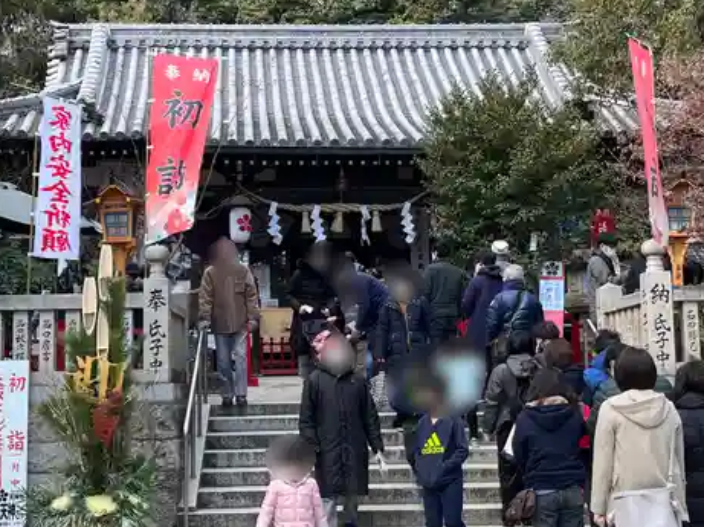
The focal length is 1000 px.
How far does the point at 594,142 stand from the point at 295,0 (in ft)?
49.7

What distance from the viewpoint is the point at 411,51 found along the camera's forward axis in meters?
20.2

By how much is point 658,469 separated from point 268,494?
2.59 m

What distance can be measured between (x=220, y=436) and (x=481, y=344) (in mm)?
2719

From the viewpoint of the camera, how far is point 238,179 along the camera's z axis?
51.9ft

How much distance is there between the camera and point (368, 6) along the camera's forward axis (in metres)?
27.5

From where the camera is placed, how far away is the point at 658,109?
14677mm

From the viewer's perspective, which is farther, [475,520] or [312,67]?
[312,67]

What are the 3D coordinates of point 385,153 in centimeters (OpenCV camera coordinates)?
(52, -171, 1549)

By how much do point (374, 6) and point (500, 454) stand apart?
21.6 meters

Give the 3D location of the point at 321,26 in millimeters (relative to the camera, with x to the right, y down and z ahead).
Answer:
(-630, -4867, 20483)

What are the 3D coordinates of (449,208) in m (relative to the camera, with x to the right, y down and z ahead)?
(1.34, -0.76, 13.75)

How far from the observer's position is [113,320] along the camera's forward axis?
7771 mm

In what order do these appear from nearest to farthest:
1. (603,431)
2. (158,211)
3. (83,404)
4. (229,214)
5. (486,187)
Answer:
(603,431) → (83,404) → (158,211) → (486,187) → (229,214)

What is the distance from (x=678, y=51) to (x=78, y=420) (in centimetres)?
959

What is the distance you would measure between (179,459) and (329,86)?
11.2 metres

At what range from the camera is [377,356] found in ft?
32.4

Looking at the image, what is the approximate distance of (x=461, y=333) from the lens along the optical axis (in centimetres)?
1081

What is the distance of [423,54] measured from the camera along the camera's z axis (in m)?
20.0

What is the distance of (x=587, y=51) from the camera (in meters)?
14.3

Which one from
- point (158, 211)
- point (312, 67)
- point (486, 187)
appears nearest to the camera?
point (158, 211)

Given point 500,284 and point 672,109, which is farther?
point 672,109

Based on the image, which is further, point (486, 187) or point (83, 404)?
point (486, 187)
